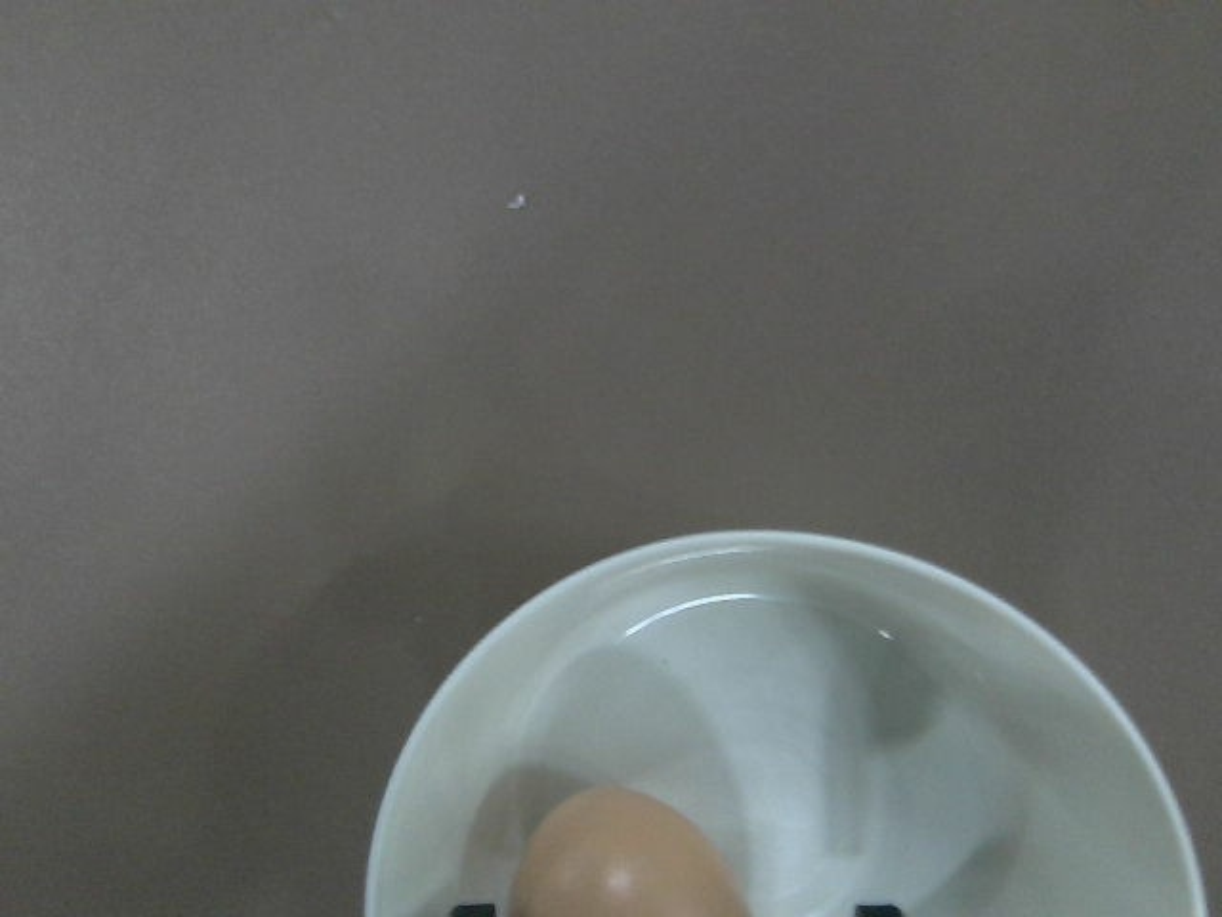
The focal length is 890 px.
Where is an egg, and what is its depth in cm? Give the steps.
Pixel: (632, 862)
Edges: (524, 852), (720, 852)
Size in pixels = 720 - 524 = 196 px
Real size: about 3.5 cm
Depth = focal length * real size / size in pixels = 890 * 3.5 / 196 = 15.9 cm
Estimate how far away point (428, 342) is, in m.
0.177
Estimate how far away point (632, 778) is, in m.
0.165
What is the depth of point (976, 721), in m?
0.156
